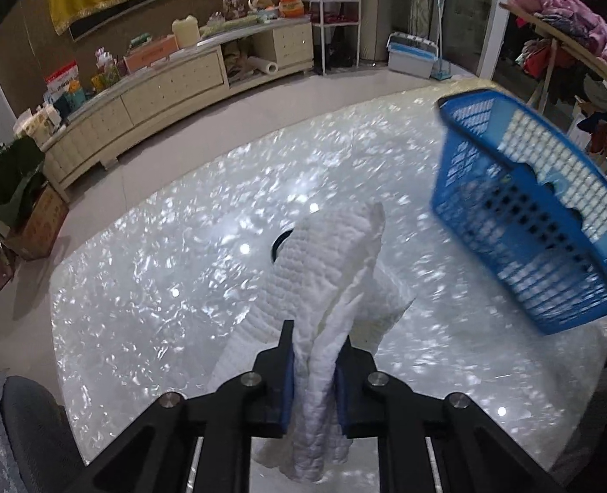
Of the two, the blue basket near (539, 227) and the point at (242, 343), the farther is the blue basket near (539, 227).
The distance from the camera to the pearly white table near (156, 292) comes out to ten inches.
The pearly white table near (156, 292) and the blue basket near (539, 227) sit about fourteen inches from each other.
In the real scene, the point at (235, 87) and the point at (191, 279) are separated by fifty-six inches, point to point.
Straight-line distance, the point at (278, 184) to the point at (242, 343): nine inches.
